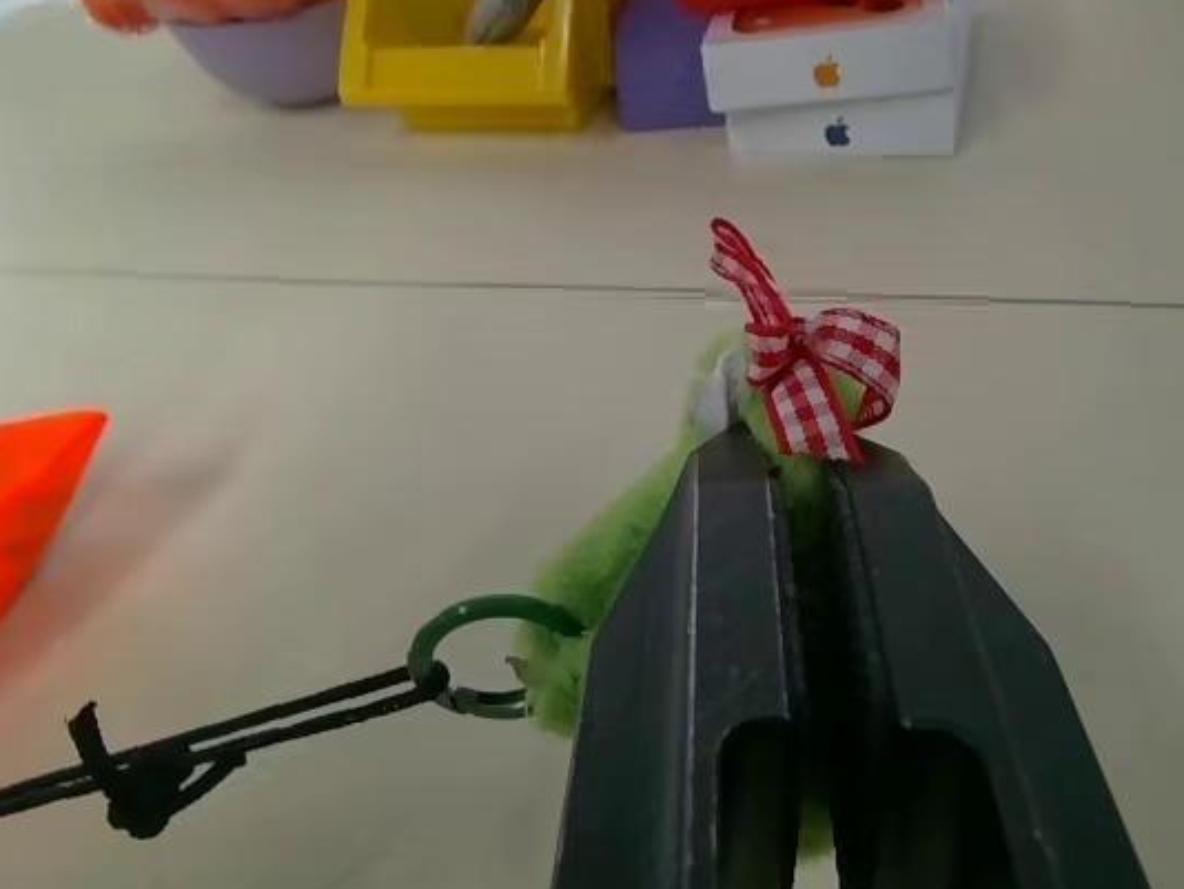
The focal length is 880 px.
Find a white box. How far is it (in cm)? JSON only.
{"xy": [874, 54], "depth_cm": 34.3}
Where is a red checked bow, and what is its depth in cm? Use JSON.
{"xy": [797, 349], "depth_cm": 8.4}
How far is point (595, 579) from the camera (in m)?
0.101
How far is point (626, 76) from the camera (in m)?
0.400
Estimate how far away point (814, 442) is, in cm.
8.0
